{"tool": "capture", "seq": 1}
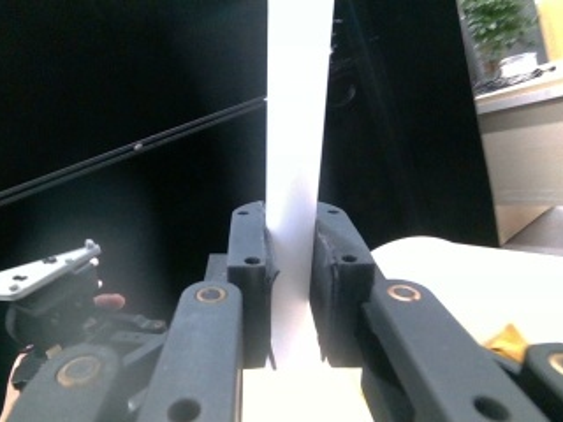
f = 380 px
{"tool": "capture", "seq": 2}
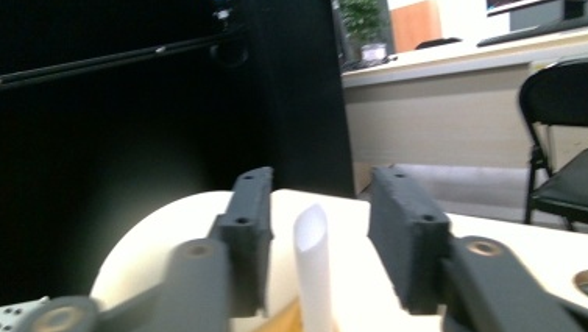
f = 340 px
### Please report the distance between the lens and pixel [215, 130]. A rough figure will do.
I'd estimate 1.64 m.

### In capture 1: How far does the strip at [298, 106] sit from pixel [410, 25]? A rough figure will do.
About 1.59 m.

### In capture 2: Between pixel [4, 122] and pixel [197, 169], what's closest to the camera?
Should be pixel [4, 122].

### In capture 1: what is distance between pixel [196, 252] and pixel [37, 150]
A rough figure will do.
0.64 m

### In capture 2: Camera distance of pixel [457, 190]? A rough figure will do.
Roughly 1.60 m.

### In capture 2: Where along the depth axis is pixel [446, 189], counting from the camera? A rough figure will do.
It's roughly 1.64 m from the lens.

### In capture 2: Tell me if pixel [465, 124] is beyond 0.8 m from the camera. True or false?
true

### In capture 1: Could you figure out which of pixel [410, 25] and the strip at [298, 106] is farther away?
Pixel [410, 25] is farther.

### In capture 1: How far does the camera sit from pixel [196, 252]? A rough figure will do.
The depth is 1.44 m.

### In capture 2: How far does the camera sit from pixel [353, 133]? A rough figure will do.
It's 1.85 m away.

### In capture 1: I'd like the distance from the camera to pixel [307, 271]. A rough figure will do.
About 0.10 m.

